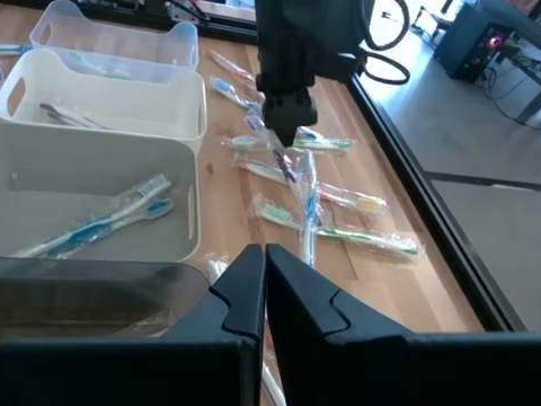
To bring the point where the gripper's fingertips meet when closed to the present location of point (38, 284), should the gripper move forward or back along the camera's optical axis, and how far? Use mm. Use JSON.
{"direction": "forward", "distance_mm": 132}

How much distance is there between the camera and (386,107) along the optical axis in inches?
102.98

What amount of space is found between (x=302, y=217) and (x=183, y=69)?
0.748 feet

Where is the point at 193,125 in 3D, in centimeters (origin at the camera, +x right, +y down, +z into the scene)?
(-10.0, -9.9, 46.5)

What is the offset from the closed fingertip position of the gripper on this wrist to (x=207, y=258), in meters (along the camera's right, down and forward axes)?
(-0.062, 0.037, 0.247)

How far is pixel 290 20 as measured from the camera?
346 millimetres

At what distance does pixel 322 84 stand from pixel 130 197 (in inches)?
18.29

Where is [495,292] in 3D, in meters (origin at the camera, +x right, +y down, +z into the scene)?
(0.244, 0.098, 0.423)

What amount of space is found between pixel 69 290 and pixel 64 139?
14.3 cm

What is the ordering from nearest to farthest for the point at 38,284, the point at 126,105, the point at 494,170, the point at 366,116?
the point at 38,284 → the point at 126,105 → the point at 366,116 → the point at 494,170

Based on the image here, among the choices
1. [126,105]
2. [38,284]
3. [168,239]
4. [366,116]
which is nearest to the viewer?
[38,284]

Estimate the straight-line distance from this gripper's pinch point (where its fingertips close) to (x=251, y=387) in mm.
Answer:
72

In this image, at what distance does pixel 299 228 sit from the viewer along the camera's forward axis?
0.42 metres

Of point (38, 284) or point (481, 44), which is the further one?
point (481, 44)

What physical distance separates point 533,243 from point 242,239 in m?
2.12

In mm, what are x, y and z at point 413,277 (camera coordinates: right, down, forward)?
(157, 83, 422)

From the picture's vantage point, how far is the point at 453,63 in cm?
328.7

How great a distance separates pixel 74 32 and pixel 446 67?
11.636 ft

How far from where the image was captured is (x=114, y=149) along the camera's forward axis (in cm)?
33.2

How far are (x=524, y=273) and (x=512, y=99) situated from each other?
76.05 inches

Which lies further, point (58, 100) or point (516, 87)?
point (516, 87)

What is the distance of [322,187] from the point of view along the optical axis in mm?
475

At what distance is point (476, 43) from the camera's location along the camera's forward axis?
10.194 ft

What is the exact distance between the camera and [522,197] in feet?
7.45

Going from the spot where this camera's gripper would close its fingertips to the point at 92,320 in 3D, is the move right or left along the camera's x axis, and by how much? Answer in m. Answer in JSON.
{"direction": "left", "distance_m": 0.142}

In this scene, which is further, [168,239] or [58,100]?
[58,100]

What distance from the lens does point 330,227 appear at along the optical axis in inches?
17.01
